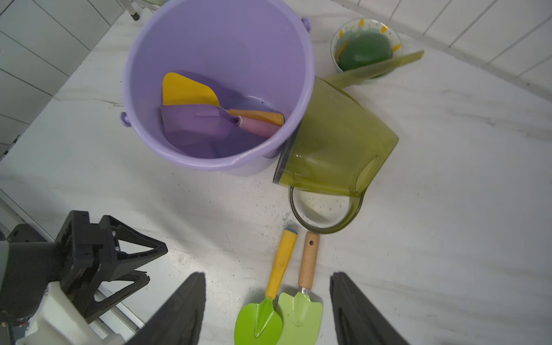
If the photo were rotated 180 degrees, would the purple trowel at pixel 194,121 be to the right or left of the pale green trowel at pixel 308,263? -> Right
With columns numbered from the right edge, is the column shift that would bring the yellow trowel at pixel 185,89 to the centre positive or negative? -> Negative
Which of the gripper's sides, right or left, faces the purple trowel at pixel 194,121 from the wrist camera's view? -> Left
